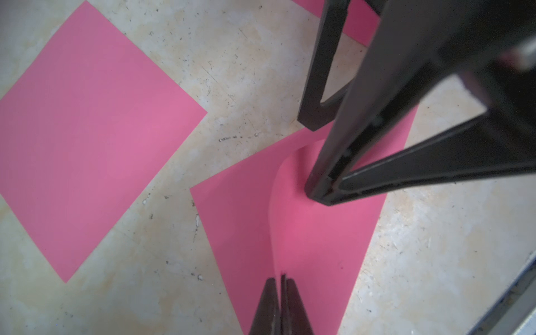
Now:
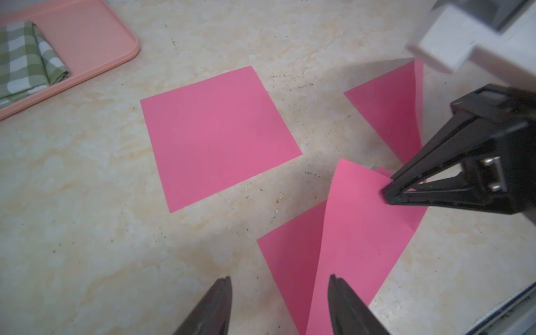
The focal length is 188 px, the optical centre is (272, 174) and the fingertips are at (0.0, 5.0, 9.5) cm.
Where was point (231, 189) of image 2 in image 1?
[127, 215]
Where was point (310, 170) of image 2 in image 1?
[226, 133]
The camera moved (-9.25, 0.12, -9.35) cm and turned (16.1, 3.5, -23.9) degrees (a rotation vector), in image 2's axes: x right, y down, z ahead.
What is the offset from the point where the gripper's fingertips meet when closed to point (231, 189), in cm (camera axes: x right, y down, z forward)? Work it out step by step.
Match in image 1: (127, 215)
Lens distortion: small
With the camera's turn undone = (127, 215) rotated by (-16.1, -3.5, 23.9) degrees = (82, 202)
Disparity in x = 82 - 231 = -149 px
Pixels from centre = 82 - 272 = -190 px
Depth = (focal length · move right - pixels from centre · move ahead) / disparity = (188 · (-9.25) - (-190) · (-9.35)) / (-149) = (-1739 - 1776.5) / (-149) = -3515.5 / (-149) = 23.6 cm
Right of the camera = (x - centre x) · depth / focal length = (231 - 272) · 23.6 / 188 = -5.1 cm
Down from the camera = (y - centre y) · depth / focal length = (189 - 174) · 23.6 / 188 = 1.9 cm
Offset = (right, down, depth) - fingertips = (-5.1, 1.9, 23.6) - (0.0, 5.0, 9.5) = (-5.1, -3.1, 14.1) cm
Would closing now pinch that exact spot? no
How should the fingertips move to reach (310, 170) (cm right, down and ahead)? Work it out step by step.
Match in image 1: (226, 133)
Lens distortion: small
With the camera's turn undone = (226, 133) rotated by (-16.1, -3.5, 23.9) degrees = (225, 168)
Disparity in x = 225 - 310 = -85 px
Pixels from centre = 225 - 272 = -47 px
Depth = (focal length · move right - pixels from centre · move ahead) / disparity = (188 · (-9.25) - (-47) · (-9.35)) / (-85) = (-1739 - 439.45) / (-85) = -2178.45 / (-85) = 25.6 cm
Right of the camera = (x - centre x) · depth / focal length = (310 - 272) · 25.6 / 188 = 5.2 cm
Down from the camera = (y - centre y) · depth / focal length = (170 - 174) · 25.6 / 188 = -0.5 cm
Offset = (right, down, depth) - fingertips = (5.2, -0.5, 25.6) - (0.0, 5.0, 9.5) = (5.2, -5.5, 16.1) cm
Would closing now pinch that exact spot? no
